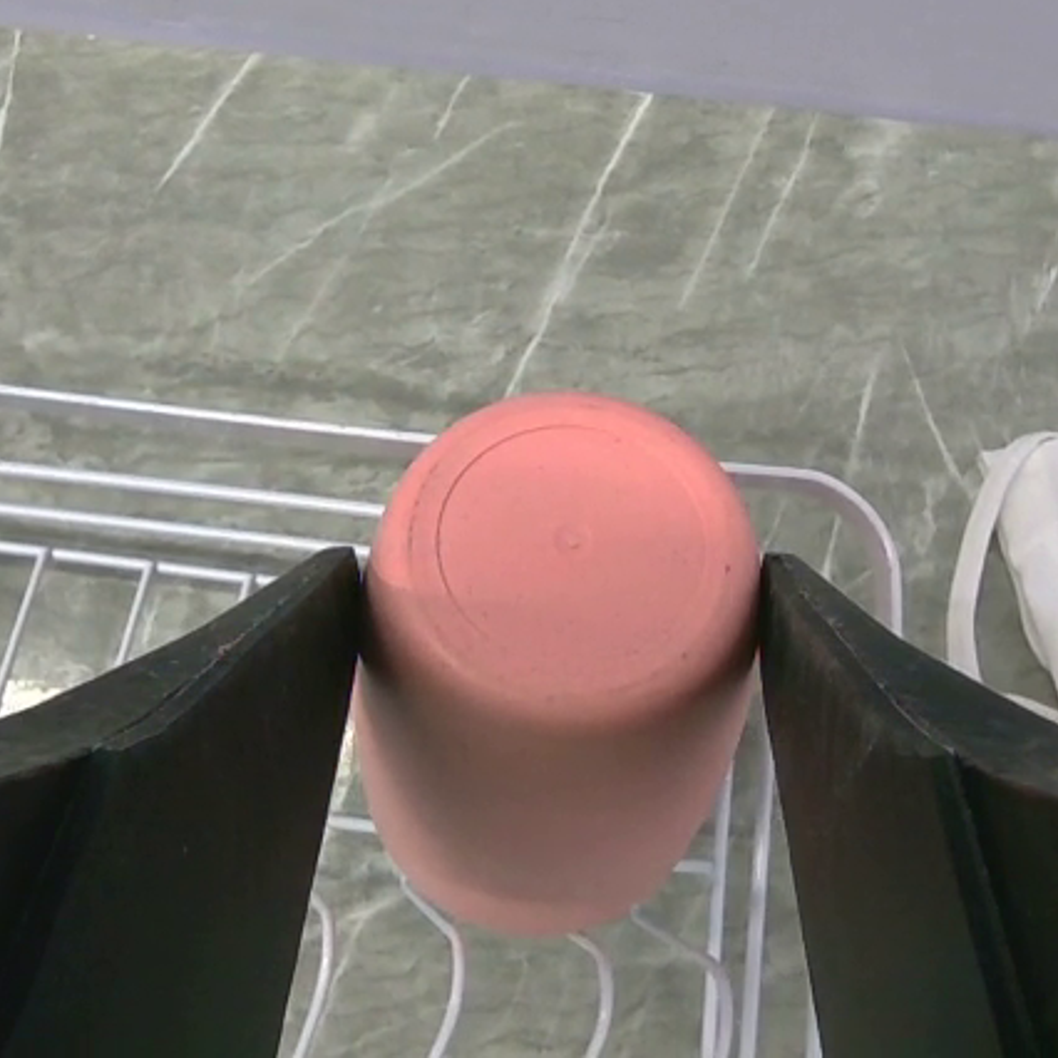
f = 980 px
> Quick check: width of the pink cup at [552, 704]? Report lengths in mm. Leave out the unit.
56
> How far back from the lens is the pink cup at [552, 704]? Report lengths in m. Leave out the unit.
0.13
